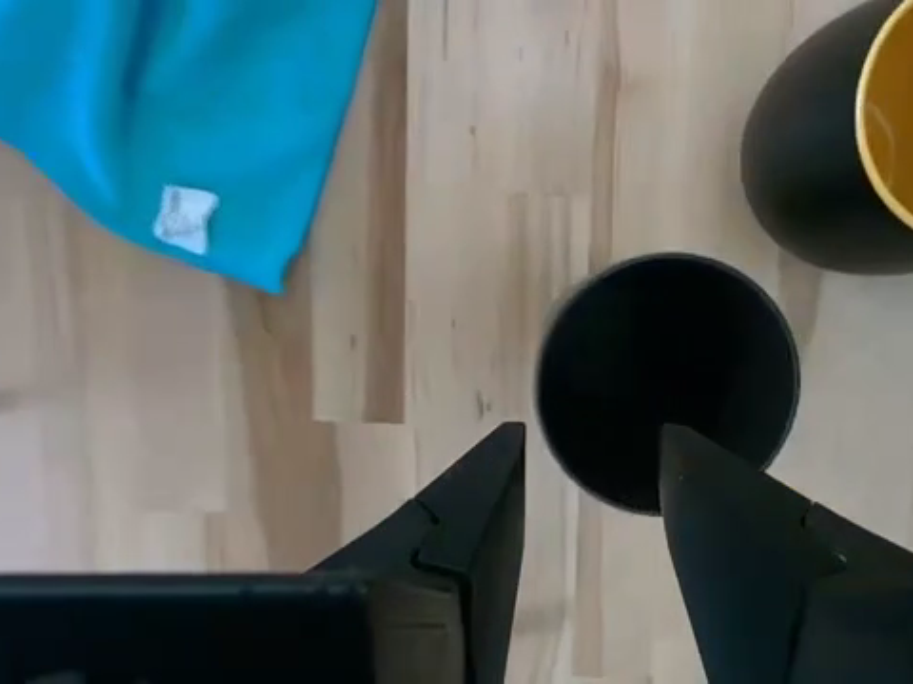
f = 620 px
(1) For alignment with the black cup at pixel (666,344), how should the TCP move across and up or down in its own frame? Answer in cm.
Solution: Right 3.5 cm; down 2.3 cm
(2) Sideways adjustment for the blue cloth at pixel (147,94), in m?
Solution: Left 0.191 m
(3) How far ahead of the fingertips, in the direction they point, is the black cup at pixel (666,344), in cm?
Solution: Approximately 12.1 cm
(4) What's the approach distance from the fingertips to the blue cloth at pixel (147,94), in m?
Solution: Approximately 0.201 m
